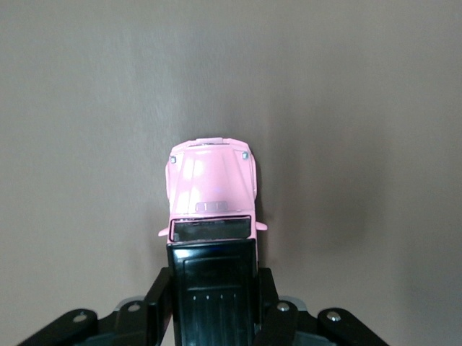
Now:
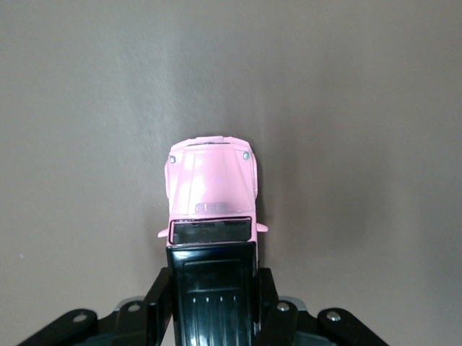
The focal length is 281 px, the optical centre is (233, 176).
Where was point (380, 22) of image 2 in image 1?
[416, 256]
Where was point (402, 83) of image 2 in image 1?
[437, 309]
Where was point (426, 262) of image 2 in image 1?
out of view
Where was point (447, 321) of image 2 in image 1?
out of view
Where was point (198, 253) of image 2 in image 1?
moved
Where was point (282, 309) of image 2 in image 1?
on the gripper
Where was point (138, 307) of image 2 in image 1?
on the gripper
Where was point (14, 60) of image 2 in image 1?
[81, 282]
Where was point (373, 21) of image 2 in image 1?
[410, 255]
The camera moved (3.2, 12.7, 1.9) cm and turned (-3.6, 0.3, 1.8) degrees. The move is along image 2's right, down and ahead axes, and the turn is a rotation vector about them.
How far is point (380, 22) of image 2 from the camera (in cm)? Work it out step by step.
Match in image 1: (416, 256)
Lens distortion: small
Corrected for the turn = (416, 256) rotated by (3.6, -0.3, -1.8) degrees = (413, 231)
Parallax in y = 231 - 22 = 209 px
Pixels from centre = 231 - 176 = 55 px
Depth = (focal length * move down - pixels from centre * move ahead) / parallax = (281 * 12.7 - 55 * 1.9) / 209 = (3568.7 - 104.5) / 209 = 3464.2 / 209 = 16.6 cm
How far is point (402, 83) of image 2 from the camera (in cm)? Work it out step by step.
Match in image 1: (437, 309)
Lens distortion: small
Corrected for the turn = (437, 309) rotated by (3.6, -0.3, -1.8) degrees = (433, 281)
Parallax in y = 281 - 83 = 198 px
Pixels from centre = 281 - 176 = 105 px
Depth = (focal length * move down - pixels from centre * move ahead) / parallax = (281 * 12.7 - 105 * 1.9) / 198 = (3568.7 - 199.5) / 198 = 3369.2 / 198 = 17.0 cm
